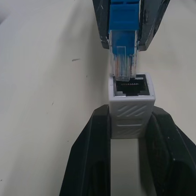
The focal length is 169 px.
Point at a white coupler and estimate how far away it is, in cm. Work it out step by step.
Position in the image: (131, 103)
Opposite edges: (109, 107), (153, 105)
Size in pixels = sqrt((153 - 109)^2 + (107 - 105)^2) = 44 px
Real size ≈ 1.9 cm
Depth = focal length * real size / size in pixels = 169 * 1.9 / 44 = 7.3 cm
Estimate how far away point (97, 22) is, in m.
0.074
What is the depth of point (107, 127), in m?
0.071
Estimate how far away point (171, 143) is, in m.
0.063
